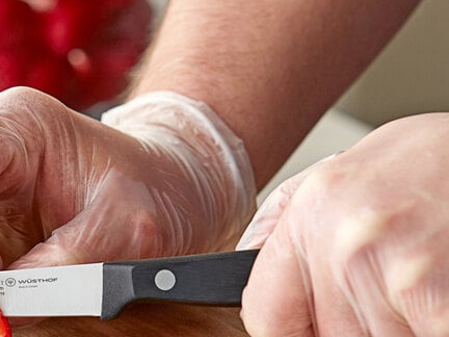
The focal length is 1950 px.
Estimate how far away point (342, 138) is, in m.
1.104
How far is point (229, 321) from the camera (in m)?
0.759
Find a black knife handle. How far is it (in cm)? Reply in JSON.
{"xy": [178, 279], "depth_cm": 70.1}
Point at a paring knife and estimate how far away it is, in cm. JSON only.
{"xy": [108, 284], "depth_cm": 70.7}
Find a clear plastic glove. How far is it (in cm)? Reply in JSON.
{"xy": [50, 187], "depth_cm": 75.0}
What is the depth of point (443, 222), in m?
0.640
